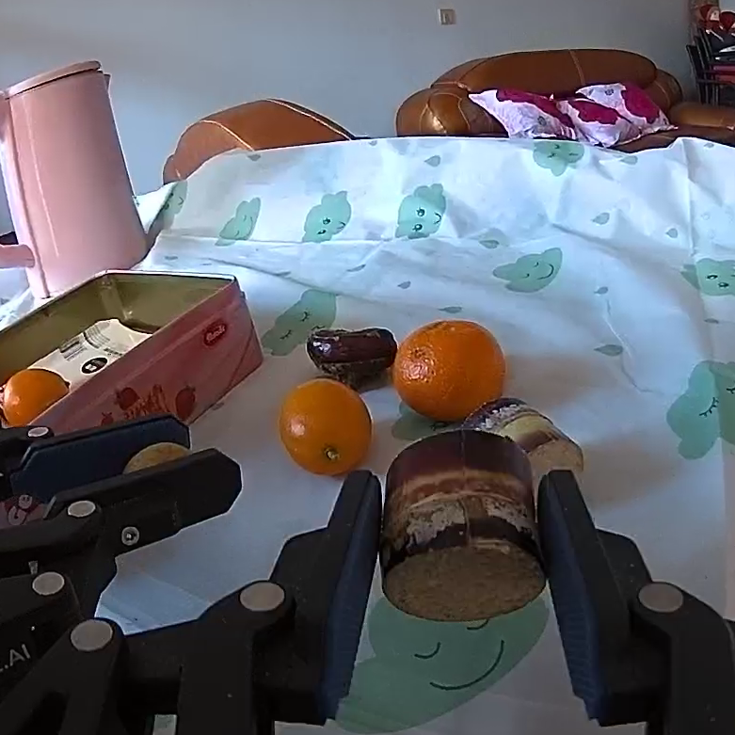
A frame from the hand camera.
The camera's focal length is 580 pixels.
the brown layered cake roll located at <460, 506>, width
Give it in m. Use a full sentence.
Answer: The span of the brown layered cake roll located at <460, 506> from edge to edge is 0.030 m.
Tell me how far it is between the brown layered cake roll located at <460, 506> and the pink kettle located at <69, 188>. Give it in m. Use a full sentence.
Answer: The Euclidean distance from the brown layered cake roll located at <460, 506> to the pink kettle located at <69, 188> measures 0.524 m.
